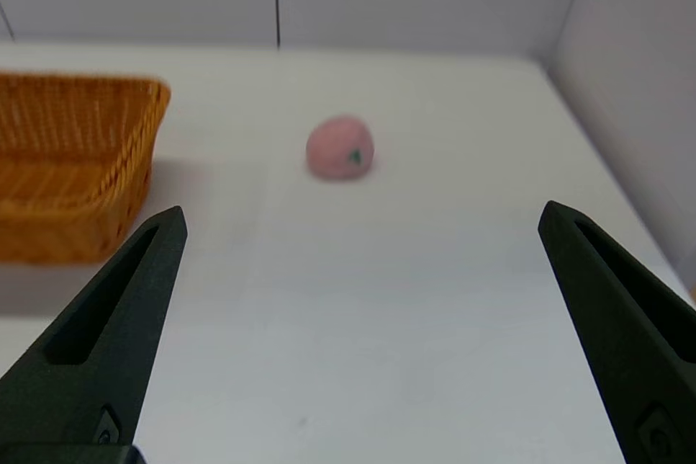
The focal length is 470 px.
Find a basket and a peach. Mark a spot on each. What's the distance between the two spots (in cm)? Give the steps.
Basket: at (1, 163), depth ≈ 43.6 cm
Peach: at (340, 148), depth ≈ 40.2 cm
Gap in the image plane ≈ 31.8 cm
Depth gap = 43.6 − 40.2 = 3.4 cm
Total distance = √(gap in the image plane² + depth gap²) = √(31.8² + 3.4²) = 32.0 cm
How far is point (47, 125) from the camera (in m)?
0.42
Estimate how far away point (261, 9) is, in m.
0.61
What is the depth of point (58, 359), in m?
0.08
